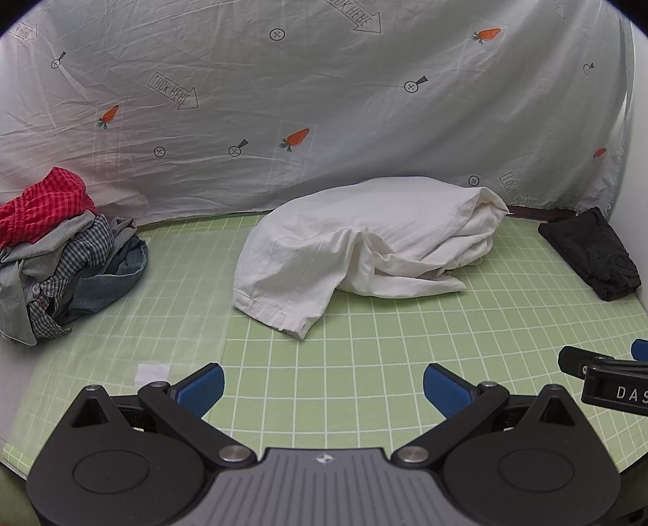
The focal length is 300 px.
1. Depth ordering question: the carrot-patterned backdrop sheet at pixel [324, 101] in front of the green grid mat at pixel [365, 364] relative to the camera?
No.
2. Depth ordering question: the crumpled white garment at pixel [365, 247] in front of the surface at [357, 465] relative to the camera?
No.
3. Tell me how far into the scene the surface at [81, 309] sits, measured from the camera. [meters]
0.450 meters.
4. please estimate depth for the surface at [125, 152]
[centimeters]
56.3 centimeters.
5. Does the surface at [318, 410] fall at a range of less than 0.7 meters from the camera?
Yes.
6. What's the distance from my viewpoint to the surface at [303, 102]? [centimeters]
53.8 centimeters.
